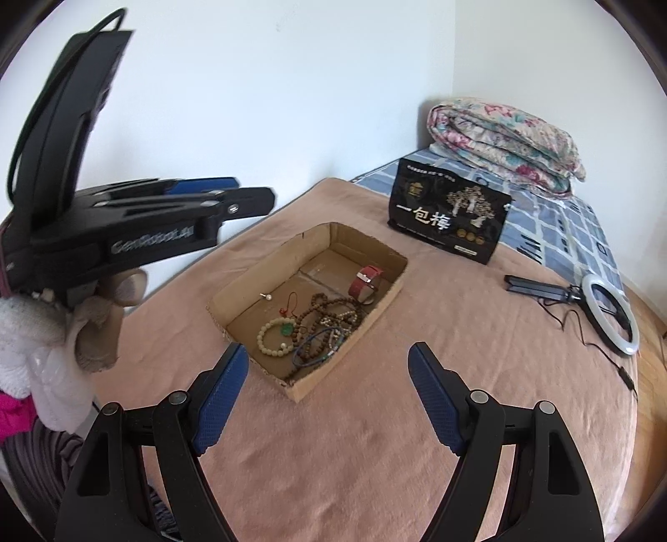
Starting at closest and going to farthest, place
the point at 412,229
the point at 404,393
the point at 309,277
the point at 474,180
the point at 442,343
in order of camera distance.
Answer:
the point at 404,393, the point at 442,343, the point at 309,277, the point at 412,229, the point at 474,180

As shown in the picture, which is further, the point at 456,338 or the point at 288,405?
the point at 456,338

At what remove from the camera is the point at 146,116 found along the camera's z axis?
0.272m

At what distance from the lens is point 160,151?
325 millimetres

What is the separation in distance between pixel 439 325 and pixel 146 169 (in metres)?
0.536

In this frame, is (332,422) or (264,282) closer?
(332,422)

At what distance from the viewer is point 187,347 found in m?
0.336

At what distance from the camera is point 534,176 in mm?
751

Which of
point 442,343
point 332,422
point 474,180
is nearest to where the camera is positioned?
point 332,422

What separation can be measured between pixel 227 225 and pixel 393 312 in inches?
14.95

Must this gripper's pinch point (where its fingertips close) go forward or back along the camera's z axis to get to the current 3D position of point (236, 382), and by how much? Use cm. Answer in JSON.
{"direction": "back", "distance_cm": 3.2}

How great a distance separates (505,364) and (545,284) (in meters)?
0.224

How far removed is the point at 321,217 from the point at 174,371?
0.430 metres

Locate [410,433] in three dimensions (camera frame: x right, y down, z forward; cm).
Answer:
(9.6, 18.3, 24.9)

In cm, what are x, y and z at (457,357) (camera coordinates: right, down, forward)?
(18.1, 11.4, 31.7)

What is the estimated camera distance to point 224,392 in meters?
0.086

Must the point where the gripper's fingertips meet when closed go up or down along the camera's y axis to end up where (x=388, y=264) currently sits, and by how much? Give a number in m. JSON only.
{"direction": "up", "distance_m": 0.056}

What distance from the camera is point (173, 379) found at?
0.980 ft

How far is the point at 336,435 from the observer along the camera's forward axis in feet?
0.837

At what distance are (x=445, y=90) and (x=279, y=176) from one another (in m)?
1.189

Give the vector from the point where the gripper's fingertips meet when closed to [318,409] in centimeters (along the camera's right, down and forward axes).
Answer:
(-1.3, 12.2, 14.9)

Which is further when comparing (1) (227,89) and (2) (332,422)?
(1) (227,89)

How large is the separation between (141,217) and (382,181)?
30.66 inches

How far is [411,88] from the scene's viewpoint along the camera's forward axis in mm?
786

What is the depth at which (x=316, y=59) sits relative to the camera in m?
0.443

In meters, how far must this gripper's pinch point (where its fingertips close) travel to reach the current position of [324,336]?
0.216

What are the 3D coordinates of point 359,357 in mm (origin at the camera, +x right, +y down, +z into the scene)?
(41, 106, 328)
